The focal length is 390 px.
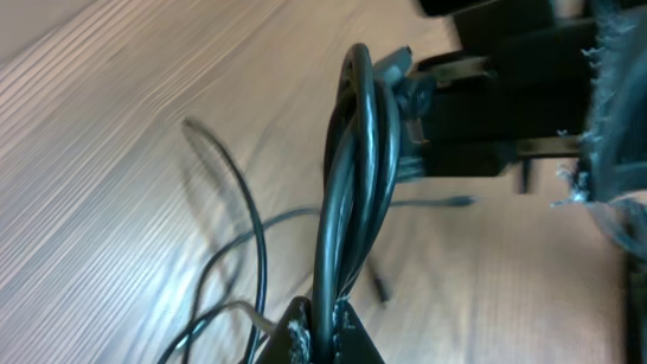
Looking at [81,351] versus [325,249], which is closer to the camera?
[325,249]

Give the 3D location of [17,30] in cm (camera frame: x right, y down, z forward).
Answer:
(-31.2, -15.4, 39.1)

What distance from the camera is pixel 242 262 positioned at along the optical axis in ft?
1.200

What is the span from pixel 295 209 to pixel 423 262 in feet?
0.498

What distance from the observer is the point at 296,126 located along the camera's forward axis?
0.459 m

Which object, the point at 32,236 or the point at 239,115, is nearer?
the point at 32,236

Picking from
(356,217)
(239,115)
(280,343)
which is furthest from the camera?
(239,115)

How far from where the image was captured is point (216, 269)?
1.169 ft

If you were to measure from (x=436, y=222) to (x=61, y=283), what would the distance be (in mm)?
375

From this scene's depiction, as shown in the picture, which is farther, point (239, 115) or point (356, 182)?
point (239, 115)

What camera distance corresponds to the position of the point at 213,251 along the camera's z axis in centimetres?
36.3

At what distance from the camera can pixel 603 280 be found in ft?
1.575

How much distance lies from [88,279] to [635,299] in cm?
59.7

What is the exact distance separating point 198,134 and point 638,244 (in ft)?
1.921

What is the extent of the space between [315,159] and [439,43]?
1.067 ft

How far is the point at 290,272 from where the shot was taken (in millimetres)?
374

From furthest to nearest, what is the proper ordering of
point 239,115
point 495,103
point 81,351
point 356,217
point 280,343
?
point 239,115 → point 81,351 → point 495,103 → point 356,217 → point 280,343

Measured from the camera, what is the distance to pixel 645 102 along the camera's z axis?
13.7 cm

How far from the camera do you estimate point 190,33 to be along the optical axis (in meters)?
0.479

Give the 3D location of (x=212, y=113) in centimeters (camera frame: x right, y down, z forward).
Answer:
(-12.5, -7.7, 43.4)

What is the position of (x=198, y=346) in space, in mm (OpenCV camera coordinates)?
(-105, 138, 323)

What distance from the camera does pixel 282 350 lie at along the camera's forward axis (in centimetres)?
6.7

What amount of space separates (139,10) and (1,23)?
14.4 centimetres
